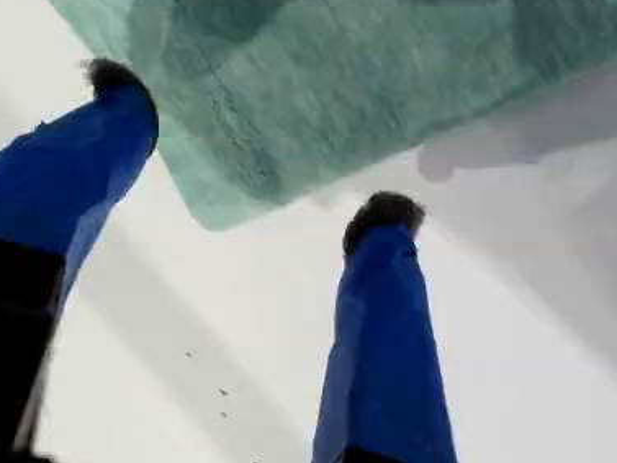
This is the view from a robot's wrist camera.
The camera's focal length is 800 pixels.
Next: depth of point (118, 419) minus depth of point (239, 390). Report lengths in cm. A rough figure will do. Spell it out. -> Five centimetres
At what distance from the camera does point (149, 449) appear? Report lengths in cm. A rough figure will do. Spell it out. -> Thirty-two centimetres
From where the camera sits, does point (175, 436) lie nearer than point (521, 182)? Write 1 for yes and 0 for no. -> 0
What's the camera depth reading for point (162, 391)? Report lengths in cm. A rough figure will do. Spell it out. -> Twenty-nine centimetres
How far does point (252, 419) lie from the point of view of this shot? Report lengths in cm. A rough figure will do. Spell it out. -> Twenty-seven centimetres
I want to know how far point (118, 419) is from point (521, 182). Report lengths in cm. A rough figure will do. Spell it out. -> Twenty-one centimetres
